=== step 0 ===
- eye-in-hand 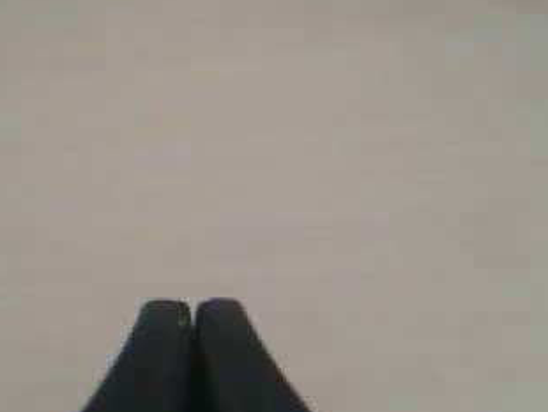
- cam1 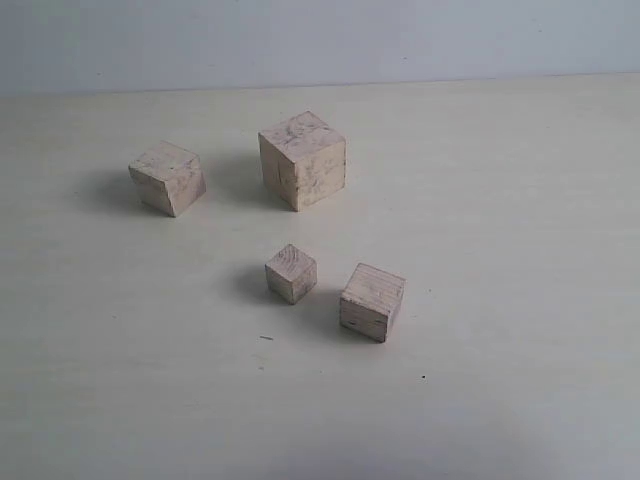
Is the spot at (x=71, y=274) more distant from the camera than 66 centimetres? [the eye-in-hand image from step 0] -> No
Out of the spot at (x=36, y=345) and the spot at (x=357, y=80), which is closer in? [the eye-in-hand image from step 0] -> The spot at (x=36, y=345)
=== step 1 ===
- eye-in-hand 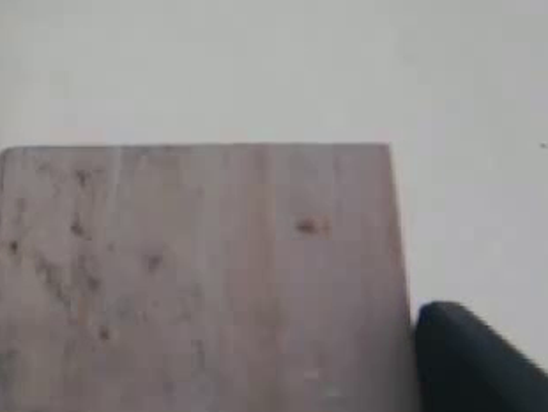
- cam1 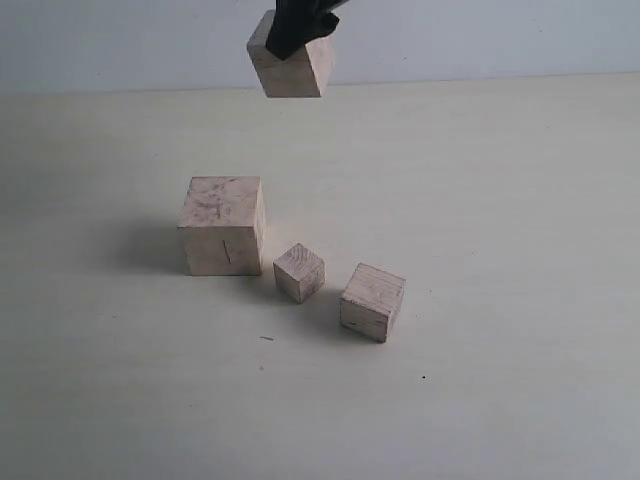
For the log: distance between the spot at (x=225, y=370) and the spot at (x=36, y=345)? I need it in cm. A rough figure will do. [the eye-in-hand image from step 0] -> About 28 centimetres
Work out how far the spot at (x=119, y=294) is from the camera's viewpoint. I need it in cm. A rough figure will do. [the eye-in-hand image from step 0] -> About 38 centimetres
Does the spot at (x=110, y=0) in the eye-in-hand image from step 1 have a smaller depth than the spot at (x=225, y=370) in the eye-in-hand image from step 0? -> No
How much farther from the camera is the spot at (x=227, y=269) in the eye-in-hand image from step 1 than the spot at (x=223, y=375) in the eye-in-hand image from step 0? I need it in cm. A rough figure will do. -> 2 centimetres
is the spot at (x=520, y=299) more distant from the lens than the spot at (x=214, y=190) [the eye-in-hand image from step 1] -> Yes
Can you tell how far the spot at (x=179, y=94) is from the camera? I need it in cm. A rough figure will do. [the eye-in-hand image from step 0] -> About 51 centimetres
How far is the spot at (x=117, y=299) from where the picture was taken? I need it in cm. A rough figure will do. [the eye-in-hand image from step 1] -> About 12 centimetres
